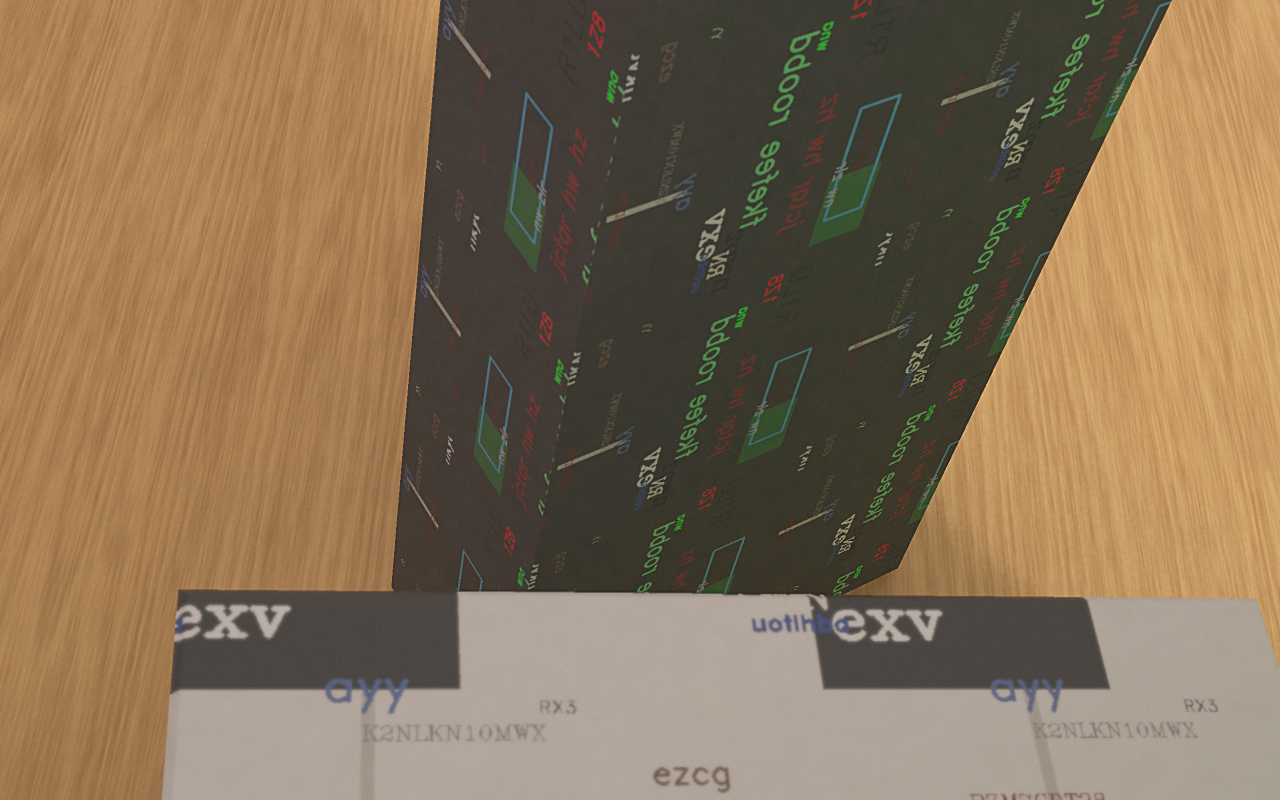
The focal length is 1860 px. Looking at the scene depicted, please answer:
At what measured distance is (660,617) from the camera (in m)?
0.151

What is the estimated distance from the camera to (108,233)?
383 mm

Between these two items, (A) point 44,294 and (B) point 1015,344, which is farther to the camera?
(B) point 1015,344

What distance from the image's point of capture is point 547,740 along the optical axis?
14.2cm

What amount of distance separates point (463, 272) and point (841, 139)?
0.058 metres

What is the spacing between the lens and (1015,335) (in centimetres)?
40.4

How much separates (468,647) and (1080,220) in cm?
31.1

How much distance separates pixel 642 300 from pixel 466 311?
37 mm

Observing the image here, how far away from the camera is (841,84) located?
0.725 ft

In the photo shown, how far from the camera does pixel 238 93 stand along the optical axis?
16.26 inches

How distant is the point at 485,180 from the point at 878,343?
0.235 feet

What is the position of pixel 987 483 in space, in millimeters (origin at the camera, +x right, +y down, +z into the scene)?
(70, 17, 378)

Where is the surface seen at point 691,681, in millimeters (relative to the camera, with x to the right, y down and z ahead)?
(4, 22, 147)

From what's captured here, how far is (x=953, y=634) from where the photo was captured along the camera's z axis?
0.505 feet

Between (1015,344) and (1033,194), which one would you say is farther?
(1015,344)

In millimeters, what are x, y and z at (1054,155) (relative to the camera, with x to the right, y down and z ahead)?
(59, -35, 265)

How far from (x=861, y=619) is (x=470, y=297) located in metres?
0.117

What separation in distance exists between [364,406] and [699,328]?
13.5 cm

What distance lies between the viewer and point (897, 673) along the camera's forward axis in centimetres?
15.1

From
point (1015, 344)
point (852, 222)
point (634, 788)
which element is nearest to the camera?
point (634, 788)

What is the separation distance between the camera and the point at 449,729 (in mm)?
142

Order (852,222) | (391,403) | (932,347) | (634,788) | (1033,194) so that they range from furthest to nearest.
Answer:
(391,403)
(932,347)
(1033,194)
(852,222)
(634,788)
